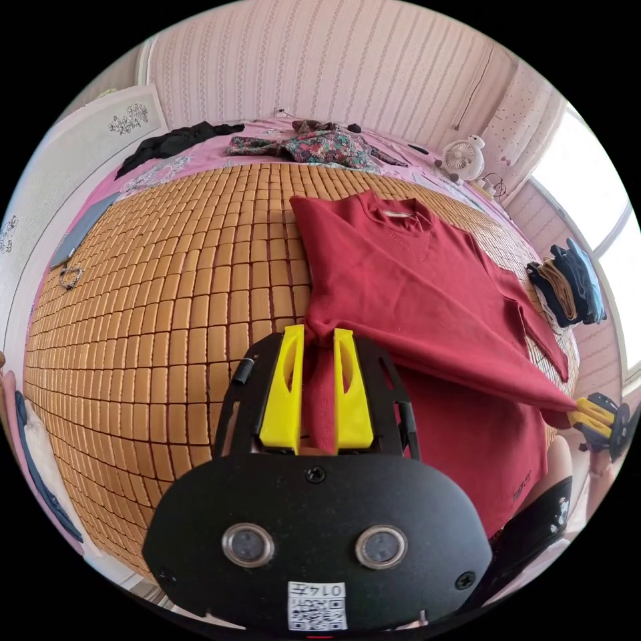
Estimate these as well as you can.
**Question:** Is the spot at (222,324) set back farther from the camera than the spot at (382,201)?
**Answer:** no

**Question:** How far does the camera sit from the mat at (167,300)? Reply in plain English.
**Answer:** The range from the camera to the mat at (167,300) is 194 mm.

